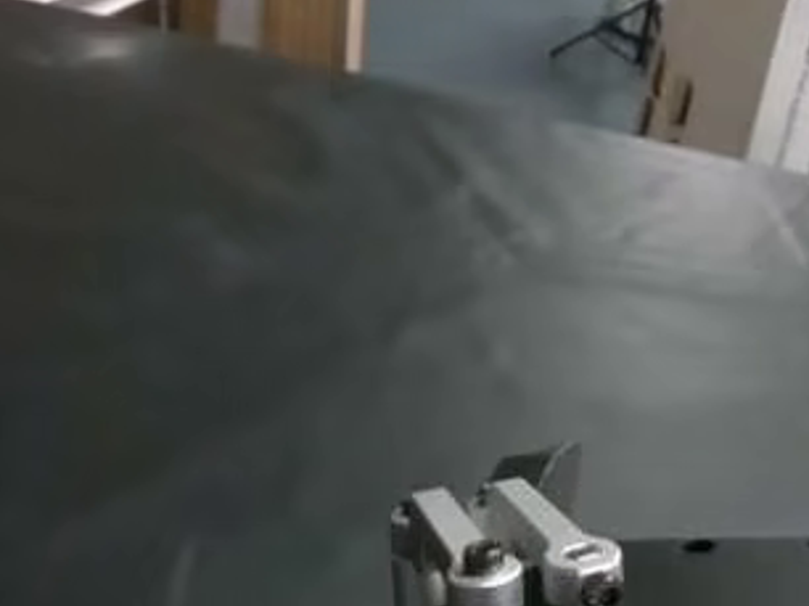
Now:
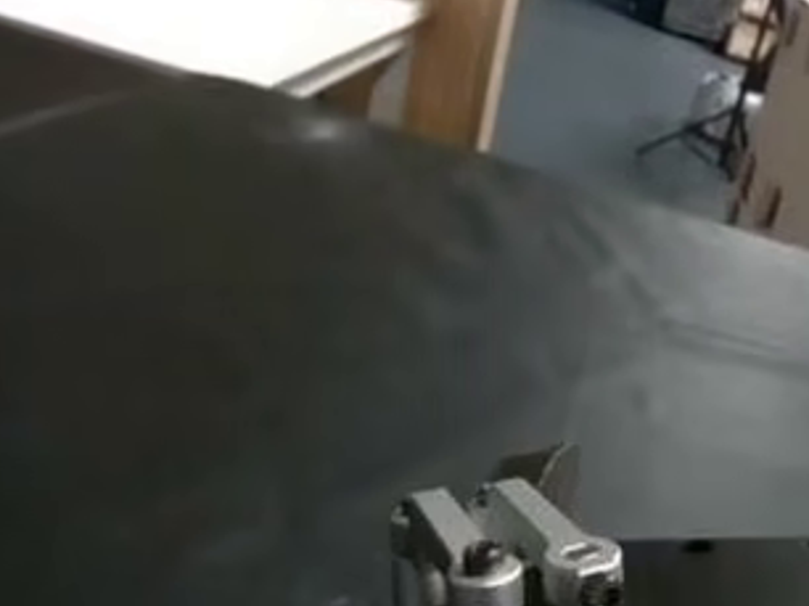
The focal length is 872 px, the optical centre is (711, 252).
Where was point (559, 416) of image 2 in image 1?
[385, 370]
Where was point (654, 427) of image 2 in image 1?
[499, 375]
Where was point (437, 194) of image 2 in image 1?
[251, 116]
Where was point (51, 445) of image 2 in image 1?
out of view
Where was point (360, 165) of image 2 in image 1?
[155, 87]
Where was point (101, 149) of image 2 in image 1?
out of view
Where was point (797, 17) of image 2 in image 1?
out of view
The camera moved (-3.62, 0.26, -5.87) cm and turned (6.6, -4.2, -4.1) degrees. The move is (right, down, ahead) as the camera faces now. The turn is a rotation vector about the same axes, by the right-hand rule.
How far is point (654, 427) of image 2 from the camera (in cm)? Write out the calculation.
Same point in image 1: (499, 375)
Lens distortion: small
Without the rotation = (499, 375) rotated by (-6.6, 4.2, 4.1) degrees = (550, 463)
Disparity in x = 550 - 654 = -104 px
Pixels from centre = 550 - 711 = -161 px
Depth = (focal length * move right - pixels from centre * move ahead) / disparity = (872 * (-3.62) - (-161) * (-5.87)) / (-104) = (-3156.64 - 945.07) / (-104) = -4101.71 / (-104) = 39.4 cm
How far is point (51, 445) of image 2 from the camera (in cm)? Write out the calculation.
Same point in image 1: out of view, so can't triangulate
Depth ~ 27.6 cm
